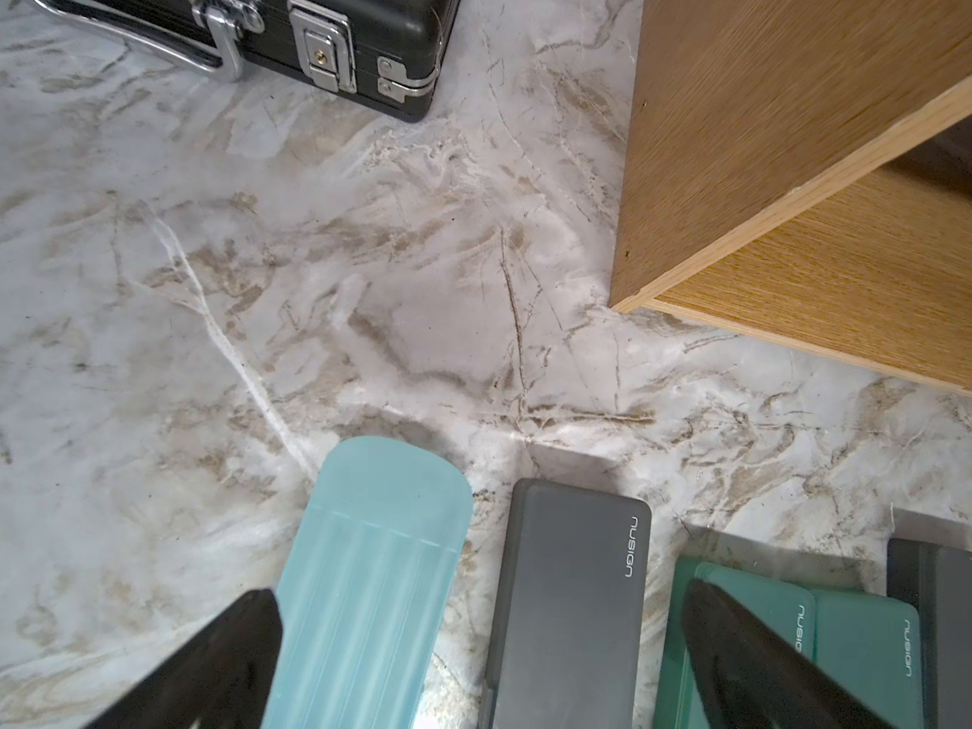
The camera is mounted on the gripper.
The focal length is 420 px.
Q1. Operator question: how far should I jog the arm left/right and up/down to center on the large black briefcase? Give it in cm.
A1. 6.0 to the left / 12.9 up

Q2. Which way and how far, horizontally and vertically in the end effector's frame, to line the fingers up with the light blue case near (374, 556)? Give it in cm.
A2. 4.9 to the left / 7.0 down

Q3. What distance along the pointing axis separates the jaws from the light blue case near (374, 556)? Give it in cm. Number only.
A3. 7.4

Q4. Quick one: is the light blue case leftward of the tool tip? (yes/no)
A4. yes

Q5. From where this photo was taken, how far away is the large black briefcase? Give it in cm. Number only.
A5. 19.6

